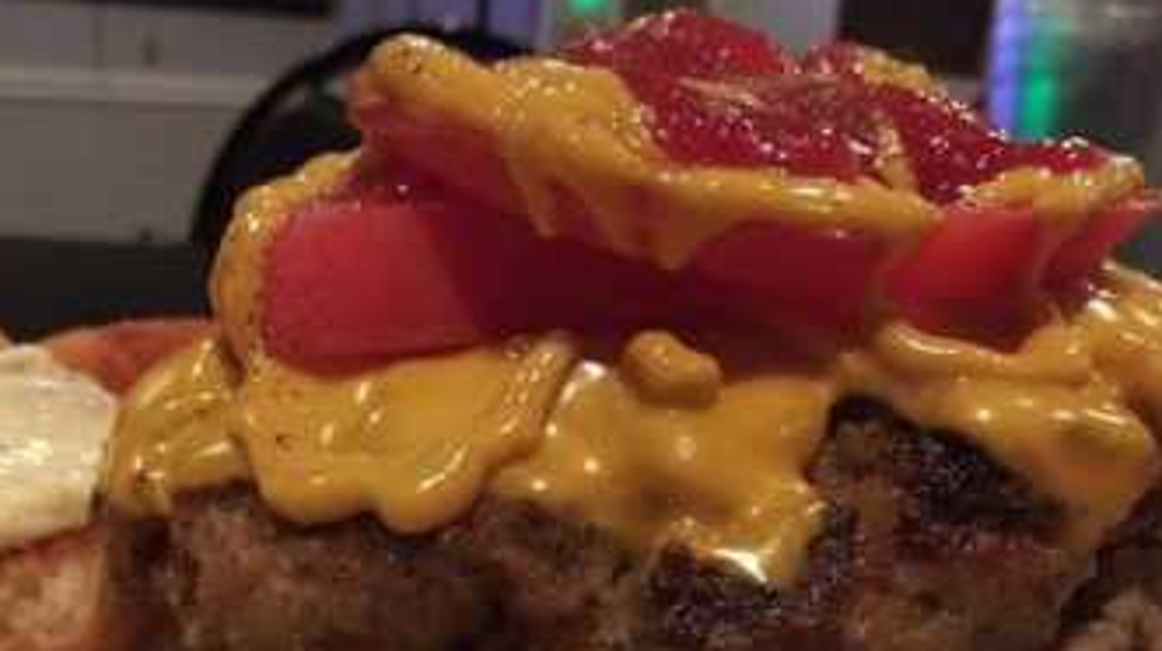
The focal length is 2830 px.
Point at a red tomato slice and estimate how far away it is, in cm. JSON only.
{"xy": [600, 292], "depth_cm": 28.5}
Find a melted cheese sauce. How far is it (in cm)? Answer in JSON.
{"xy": [677, 421], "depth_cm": 27.3}
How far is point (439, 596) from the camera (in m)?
0.281
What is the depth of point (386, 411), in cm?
28.5
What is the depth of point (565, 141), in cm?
27.2
